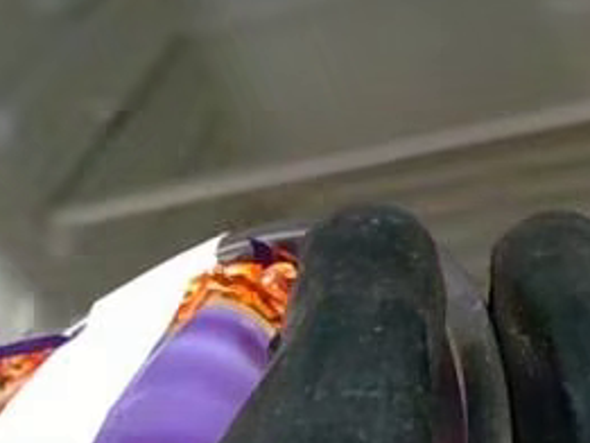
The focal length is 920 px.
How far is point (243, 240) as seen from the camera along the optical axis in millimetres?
152

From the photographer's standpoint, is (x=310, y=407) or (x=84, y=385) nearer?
(x=310, y=407)

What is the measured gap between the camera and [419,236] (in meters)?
0.091

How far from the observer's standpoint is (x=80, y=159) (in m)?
0.471

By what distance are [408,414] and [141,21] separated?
52.4 cm

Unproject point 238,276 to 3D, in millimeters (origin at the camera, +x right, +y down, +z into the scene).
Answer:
(-9, 9, 146)

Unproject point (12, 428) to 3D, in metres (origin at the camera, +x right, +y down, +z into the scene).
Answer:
(-0.043, 0.032, 0.144)

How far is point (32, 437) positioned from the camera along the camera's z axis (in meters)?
0.138

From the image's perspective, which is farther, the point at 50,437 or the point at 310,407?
the point at 50,437

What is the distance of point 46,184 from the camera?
44.4cm

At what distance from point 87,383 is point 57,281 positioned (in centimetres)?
30.6

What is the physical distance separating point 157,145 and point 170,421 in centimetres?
43.2

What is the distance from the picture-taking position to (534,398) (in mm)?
73

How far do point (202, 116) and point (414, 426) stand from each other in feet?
1.809

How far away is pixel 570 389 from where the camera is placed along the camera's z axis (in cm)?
6.7

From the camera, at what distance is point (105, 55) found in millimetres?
515

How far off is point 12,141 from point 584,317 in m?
0.389

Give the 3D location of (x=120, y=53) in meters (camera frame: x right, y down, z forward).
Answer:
(-0.098, -0.096, 0.531)

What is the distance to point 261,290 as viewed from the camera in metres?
0.143
